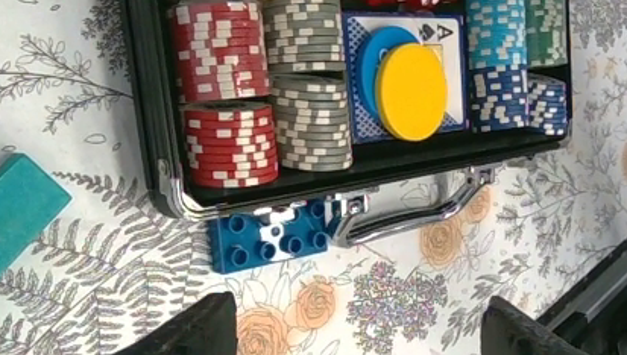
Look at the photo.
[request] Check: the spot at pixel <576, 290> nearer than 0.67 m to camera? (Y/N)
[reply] Y.
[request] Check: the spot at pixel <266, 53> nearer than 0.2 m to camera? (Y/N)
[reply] N.
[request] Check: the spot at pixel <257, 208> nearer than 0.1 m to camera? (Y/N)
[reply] N.
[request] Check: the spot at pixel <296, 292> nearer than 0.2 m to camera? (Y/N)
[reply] N.
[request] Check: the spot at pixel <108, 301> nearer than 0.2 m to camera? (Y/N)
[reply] N.
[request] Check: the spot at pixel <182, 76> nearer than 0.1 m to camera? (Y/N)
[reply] N.
